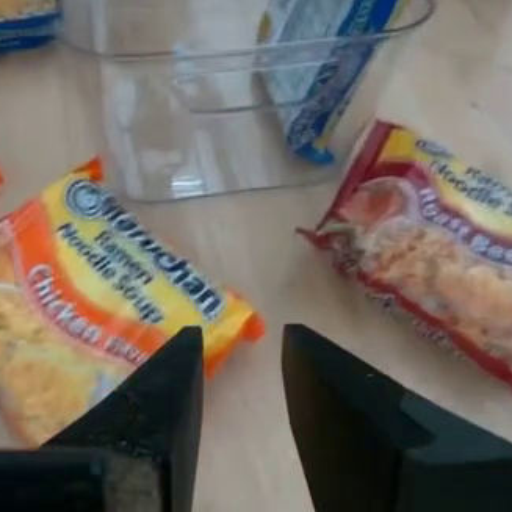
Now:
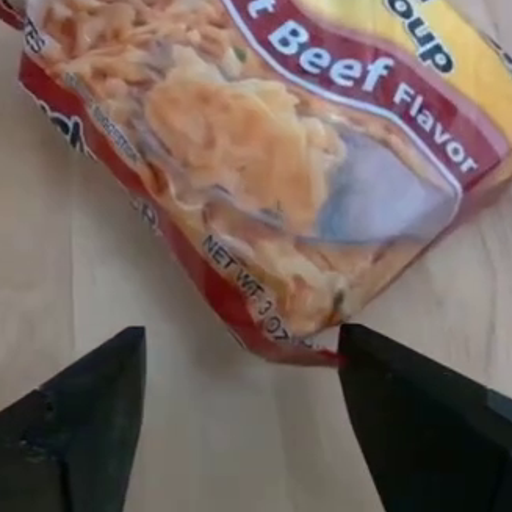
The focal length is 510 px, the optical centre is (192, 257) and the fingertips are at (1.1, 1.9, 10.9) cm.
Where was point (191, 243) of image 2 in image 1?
[476, 346]
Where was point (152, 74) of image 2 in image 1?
[431, 272]
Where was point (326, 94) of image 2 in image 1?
[507, 266]
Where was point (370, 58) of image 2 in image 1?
out of view
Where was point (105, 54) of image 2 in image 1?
[403, 266]
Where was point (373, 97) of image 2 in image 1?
out of view
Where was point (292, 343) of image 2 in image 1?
out of view
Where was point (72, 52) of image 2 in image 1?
[381, 266]
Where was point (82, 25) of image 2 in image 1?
[383, 253]
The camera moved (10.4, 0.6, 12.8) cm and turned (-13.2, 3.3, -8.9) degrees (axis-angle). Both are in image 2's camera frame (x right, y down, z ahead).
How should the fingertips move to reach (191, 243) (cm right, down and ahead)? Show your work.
Same point in image 1: (476, 346)
Lens distortion: small
With the camera's turn undone = (476, 346) rotated by (13.2, -3.3, 8.9) degrees = (426, 266)
Parallax in x = 426 - 191 = 235 px
Pixels from centre = 426 - 192 = 234 px
Depth = (focal length × move right - pixels from centre × move ahead) / parallax = (510 × 10.4 - 234 × 12.8) / 235 = (5304 - 2995.2) / 235 = 2308.8 / 235 = 9.8 cm
Right of the camera = (x - centre x) × depth / focal length = (191 - 192) × 9.8 / 510 = 0.0 cm
Down from the camera = (y - centre y) × depth / focal length = (243 - 257) × 9.8 / 510 = -0.3 cm
Offset = (right, down, depth) - fingertips = (0.0, -0.3, 9.8) - (1.1, 1.9, 10.9) = (-1.1, -2.2, -1.1) cm
Is that point where the fingertips would close? no
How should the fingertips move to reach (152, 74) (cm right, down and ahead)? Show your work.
Same point in image 1: (431, 272)
Lens distortion: small
With the camera's turn undone = (431, 272) rotated by (13.2, -3.3, 8.9) degrees = (403, 189)
Parallax in x = 403 - 152 = 251 px
Pixels from centre = 403 - 192 = 211 px
Depth = (focal length × move right - pixels from centre × move ahead) / parallax = (510 × 10.4 - 211 × 12.8) / 251 = (5304 - 2700.8) / 251 = 2603.2 / 251 = 10.4 cm
Right of the camera = (x - centre x) × depth / focal length = (152 - 192) × 10.4 / 510 = -0.8 cm
Down from the camera = (y - centre y) × depth / focal length = (74 - 257) × 10.4 / 510 = -3.7 cm
Offset = (right, down, depth) - fingertips = (-0.8, -3.7, 10.4) - (1.1, 1.9, 10.9) = (-1.9, -5.6, -0.5) cm
Is that point where the fingertips would close? no
